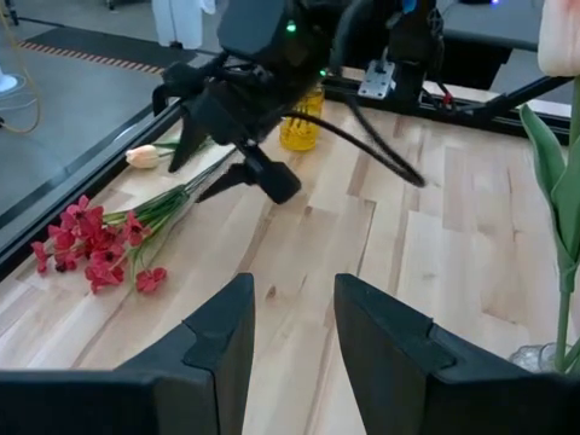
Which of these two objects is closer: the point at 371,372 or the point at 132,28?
the point at 371,372

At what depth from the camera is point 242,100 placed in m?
0.354

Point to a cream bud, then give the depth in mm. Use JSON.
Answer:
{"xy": [148, 154], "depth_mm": 548}

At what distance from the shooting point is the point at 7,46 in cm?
299.8

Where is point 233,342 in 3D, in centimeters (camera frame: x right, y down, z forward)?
(-1.0, 2.2, 6.9)

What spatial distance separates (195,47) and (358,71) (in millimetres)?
2746

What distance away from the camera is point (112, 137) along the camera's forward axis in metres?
2.166

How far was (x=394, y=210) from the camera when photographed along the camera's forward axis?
1.760 feet

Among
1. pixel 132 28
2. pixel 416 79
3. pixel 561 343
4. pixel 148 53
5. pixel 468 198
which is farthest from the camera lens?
pixel 132 28

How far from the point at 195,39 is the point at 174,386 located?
3538mm

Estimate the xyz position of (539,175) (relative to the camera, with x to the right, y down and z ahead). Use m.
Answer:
(0.139, -0.023, 0.228)

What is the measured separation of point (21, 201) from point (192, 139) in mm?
1716

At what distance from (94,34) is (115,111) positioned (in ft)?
4.870

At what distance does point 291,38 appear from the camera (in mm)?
330

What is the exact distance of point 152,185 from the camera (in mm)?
536

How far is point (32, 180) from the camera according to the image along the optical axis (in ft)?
5.991

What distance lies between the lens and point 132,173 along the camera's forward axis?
0.553 m
